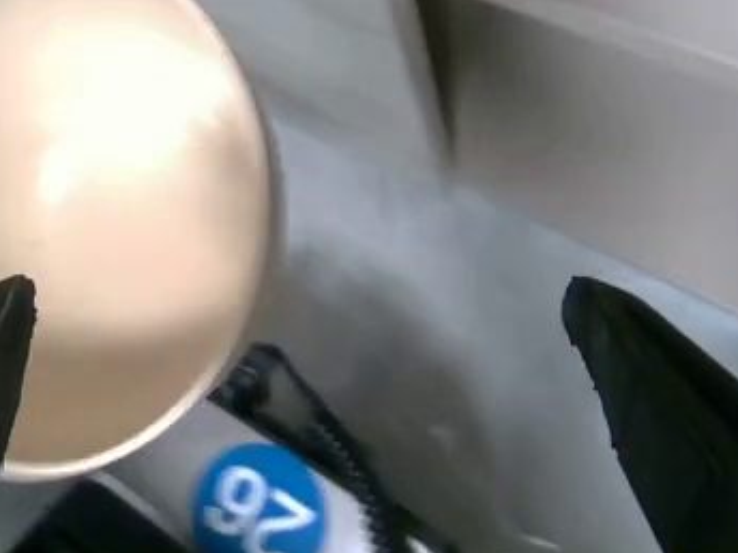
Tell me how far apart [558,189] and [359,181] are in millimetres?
229

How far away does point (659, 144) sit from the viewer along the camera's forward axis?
0.58 metres

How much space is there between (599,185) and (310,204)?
0.30m

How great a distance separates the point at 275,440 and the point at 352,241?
310mm

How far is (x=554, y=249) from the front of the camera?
0.71m

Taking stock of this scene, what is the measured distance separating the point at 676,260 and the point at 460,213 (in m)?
0.22

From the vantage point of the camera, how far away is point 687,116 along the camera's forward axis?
1.907 feet

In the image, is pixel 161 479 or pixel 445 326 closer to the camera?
pixel 161 479

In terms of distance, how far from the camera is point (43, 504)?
0.51 m

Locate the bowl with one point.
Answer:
(63, 249)

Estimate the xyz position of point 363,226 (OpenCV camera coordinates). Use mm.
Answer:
(-8, -53, 751)

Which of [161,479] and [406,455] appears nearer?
[161,479]

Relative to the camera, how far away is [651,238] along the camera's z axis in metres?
0.58

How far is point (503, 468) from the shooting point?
70.6 cm

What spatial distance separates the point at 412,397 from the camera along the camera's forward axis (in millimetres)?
727

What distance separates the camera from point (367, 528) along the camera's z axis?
46.0 centimetres

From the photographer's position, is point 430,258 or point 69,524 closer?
point 69,524

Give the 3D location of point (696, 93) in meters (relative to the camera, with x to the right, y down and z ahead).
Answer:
(0.243, -0.138, 0.582)
